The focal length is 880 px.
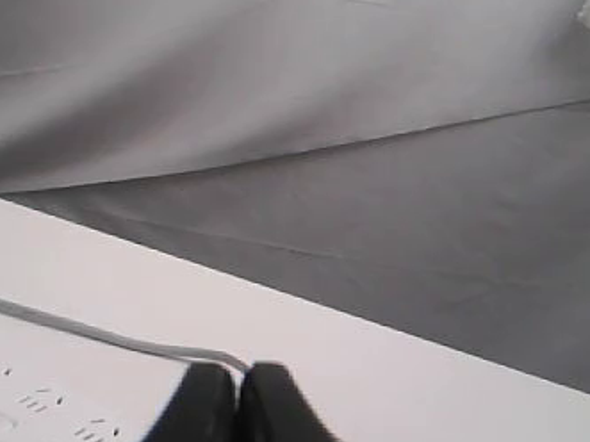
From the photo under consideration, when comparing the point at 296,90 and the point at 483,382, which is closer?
the point at 483,382

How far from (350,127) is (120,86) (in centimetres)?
36.5

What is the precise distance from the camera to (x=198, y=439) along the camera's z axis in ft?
0.301

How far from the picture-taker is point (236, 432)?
0.099m

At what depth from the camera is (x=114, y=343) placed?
619 mm

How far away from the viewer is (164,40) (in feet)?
4.343

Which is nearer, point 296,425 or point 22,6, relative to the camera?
point 296,425

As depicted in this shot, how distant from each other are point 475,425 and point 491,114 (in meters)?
0.717

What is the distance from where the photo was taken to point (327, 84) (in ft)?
4.224

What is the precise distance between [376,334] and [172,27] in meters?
0.750

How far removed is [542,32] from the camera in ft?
3.988

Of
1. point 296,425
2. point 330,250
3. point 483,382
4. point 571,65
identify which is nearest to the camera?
point 296,425

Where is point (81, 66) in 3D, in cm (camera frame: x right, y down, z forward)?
(-33.7, -24.3, 136.4)

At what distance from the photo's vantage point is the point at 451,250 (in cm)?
131.0

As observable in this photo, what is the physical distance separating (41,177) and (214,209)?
30.2 centimetres

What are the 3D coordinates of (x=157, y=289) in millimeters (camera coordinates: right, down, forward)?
(-114, 57, 721)

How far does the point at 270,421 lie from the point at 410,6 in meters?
1.195

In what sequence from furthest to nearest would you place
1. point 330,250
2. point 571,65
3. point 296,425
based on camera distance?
point 330,250, point 571,65, point 296,425

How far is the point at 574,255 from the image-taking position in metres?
1.280

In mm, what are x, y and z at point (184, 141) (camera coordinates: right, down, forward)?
(-173, -124, 1362)

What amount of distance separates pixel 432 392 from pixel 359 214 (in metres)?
0.694

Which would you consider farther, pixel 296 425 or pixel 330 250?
pixel 330 250

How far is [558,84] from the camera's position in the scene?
4.032ft
